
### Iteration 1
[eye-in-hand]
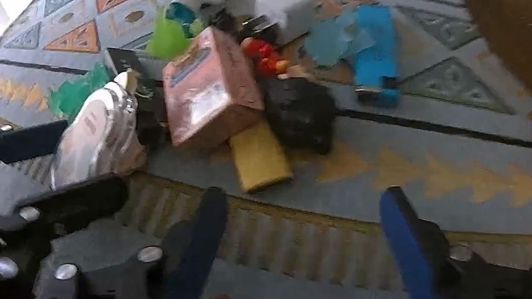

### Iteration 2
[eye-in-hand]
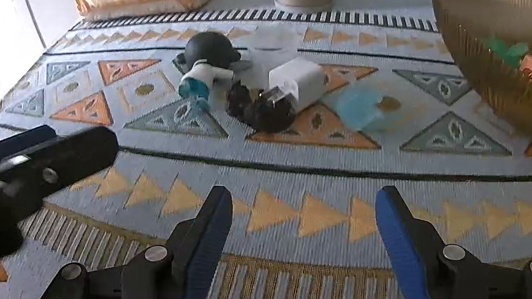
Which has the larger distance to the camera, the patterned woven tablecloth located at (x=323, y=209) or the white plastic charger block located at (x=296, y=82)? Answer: the white plastic charger block
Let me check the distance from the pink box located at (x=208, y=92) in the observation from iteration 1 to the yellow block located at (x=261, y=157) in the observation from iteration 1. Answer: 3.7 cm
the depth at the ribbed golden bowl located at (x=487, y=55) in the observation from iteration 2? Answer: 14.6 cm
